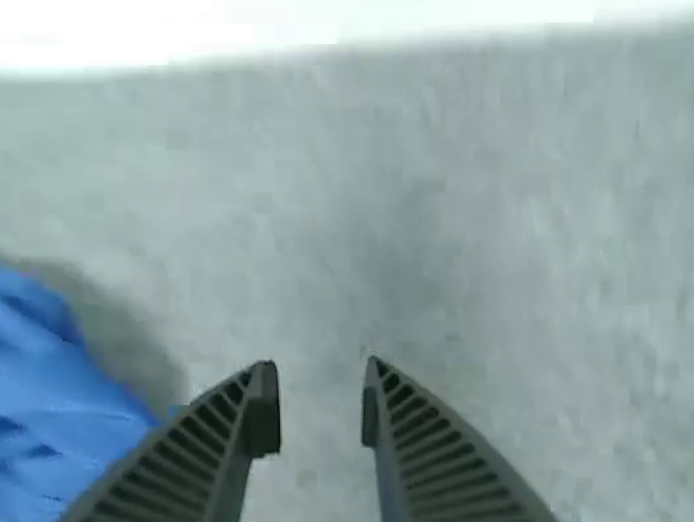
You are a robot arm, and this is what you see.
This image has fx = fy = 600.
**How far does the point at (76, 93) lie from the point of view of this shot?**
Approx. 12.5 in

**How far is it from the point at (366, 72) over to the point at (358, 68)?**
Approx. 0.2 in

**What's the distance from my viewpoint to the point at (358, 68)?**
Approx. 13.4 in

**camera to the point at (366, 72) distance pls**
Approx. 13.3 in

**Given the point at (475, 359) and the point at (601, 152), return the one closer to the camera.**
The point at (475, 359)

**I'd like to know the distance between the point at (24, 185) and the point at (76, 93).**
Approx. 2.3 in

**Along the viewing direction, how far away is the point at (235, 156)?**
Approx. 12.4 in

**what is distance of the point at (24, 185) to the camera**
Approx. 11.8 in

